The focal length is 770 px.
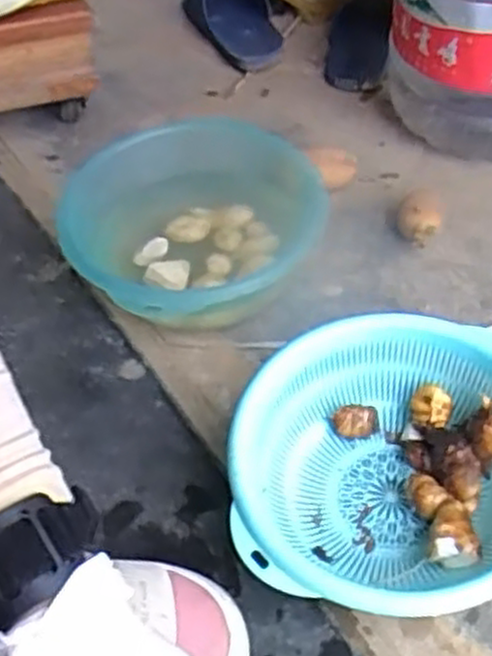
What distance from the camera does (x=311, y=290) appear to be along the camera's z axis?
750 millimetres

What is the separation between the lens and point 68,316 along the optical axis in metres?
0.726

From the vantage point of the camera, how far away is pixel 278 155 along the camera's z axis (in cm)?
76.3

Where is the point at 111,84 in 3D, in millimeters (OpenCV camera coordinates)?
(-162, -301, 970)

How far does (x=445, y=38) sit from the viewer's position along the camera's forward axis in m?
0.752

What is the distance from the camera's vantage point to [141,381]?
67.3 centimetres

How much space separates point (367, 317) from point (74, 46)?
481mm

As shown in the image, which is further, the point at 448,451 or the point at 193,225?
the point at 193,225

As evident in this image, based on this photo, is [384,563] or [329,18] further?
[329,18]

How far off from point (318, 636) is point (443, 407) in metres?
0.198

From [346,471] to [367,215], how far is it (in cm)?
31.0

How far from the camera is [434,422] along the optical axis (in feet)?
1.984

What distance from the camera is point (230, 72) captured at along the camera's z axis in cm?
99.8

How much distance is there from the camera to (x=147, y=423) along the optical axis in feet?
2.114

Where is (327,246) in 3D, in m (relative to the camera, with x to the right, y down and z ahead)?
(0.086, -0.084, 0.787)

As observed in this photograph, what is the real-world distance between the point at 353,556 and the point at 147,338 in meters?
0.277

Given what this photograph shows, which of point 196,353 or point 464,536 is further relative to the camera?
point 196,353

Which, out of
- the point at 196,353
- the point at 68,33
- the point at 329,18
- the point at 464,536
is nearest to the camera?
the point at 464,536

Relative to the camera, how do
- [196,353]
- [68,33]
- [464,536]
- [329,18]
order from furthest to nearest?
[329,18]
[68,33]
[196,353]
[464,536]

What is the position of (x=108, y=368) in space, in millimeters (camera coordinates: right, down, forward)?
(-115, 34, 684)

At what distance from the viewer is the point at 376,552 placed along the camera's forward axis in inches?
22.47

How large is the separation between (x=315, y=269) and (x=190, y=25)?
0.503 meters

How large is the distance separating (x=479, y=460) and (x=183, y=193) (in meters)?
0.398
